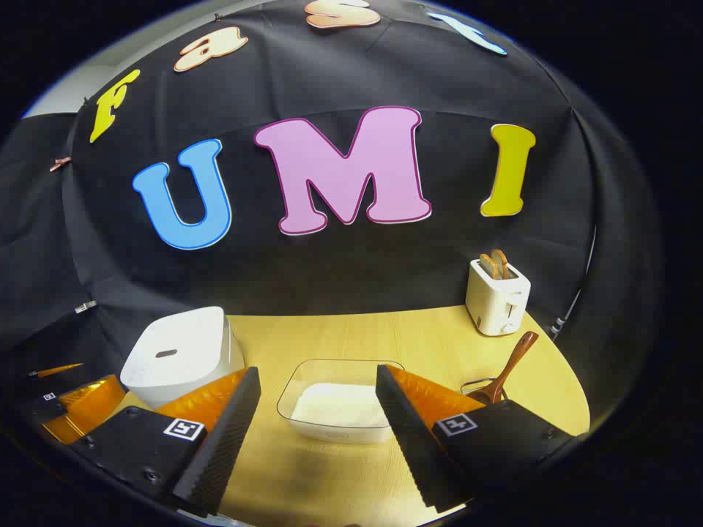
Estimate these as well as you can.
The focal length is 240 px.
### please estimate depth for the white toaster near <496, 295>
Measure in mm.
518

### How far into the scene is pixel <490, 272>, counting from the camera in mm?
591

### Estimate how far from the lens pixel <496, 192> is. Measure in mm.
536

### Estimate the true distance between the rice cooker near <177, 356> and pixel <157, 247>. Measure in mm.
427

